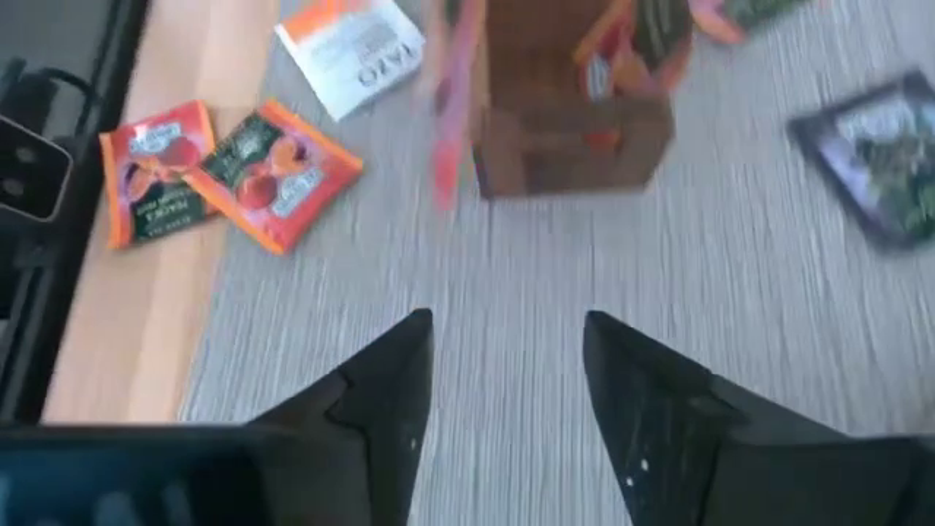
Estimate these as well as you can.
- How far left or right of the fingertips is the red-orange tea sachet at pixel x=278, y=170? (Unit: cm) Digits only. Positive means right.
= -10.8
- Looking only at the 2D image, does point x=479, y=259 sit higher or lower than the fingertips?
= higher
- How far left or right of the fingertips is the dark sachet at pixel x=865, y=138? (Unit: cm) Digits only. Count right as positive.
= 17.2
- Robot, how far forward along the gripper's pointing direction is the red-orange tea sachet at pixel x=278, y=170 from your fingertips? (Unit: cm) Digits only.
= 15.1
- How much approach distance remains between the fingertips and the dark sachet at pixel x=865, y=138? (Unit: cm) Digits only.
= 12.5
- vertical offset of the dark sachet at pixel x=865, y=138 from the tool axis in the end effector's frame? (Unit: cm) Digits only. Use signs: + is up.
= 3.3
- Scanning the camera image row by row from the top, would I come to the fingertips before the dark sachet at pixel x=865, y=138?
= no
